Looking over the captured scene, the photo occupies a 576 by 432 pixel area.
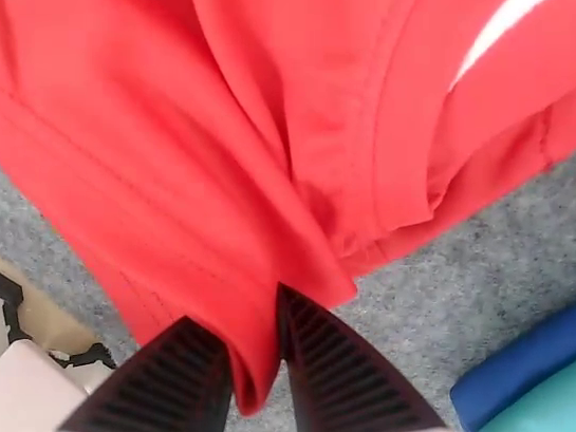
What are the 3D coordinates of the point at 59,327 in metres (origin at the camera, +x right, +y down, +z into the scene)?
(-0.100, 0.049, 0.213)

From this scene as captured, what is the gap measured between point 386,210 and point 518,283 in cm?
6.3

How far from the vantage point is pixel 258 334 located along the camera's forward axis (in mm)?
119

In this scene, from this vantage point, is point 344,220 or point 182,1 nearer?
point 182,1

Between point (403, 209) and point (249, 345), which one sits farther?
point (403, 209)

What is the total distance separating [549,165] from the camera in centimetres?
13.5

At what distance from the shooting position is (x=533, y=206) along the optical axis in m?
0.153

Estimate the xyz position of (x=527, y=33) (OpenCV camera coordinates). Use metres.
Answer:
(0.060, -0.046, 0.119)

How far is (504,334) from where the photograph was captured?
0.178 m

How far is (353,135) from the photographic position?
13.4 cm

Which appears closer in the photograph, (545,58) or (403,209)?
(545,58)

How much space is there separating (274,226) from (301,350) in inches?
1.73

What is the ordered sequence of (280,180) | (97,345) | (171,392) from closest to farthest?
1. (171,392)
2. (280,180)
3. (97,345)

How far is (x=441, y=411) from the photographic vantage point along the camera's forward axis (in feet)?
0.661

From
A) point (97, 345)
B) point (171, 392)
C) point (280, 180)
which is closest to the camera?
point (171, 392)

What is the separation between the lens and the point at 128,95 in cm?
13.0

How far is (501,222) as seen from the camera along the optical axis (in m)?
0.157

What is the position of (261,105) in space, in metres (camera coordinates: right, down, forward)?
(-0.007, -0.031, 0.134)

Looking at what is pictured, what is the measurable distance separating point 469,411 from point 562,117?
11.3cm

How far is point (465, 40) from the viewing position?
12.1 centimetres

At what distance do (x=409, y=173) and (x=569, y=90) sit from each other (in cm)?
4.6

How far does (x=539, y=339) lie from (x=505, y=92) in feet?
0.309

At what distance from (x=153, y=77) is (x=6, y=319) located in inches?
5.52
